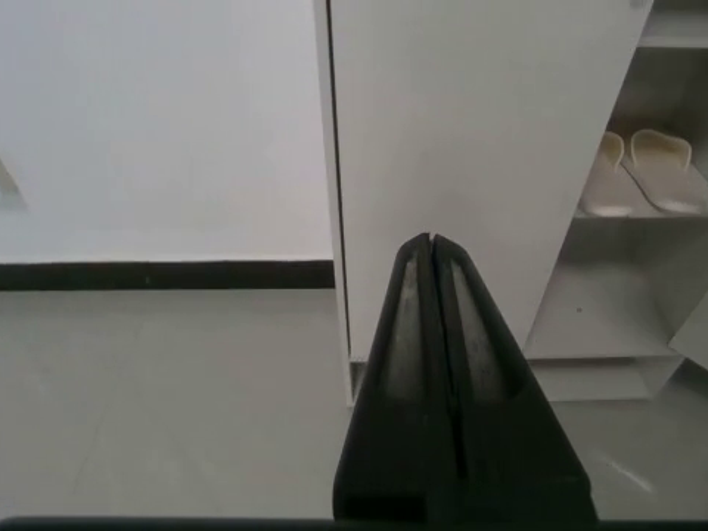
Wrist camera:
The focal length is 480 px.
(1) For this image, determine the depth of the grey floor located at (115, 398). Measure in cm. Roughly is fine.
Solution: I'd say 74 cm.
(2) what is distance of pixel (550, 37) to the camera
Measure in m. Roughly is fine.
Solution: 0.33 m.
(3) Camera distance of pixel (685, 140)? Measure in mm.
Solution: Close to 557 mm.
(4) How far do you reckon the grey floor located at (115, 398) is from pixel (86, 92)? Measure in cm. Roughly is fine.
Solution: Somewhere around 43 cm.
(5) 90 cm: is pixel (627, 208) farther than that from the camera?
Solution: nope
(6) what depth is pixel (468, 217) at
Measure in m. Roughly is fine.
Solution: I'd say 0.44 m.
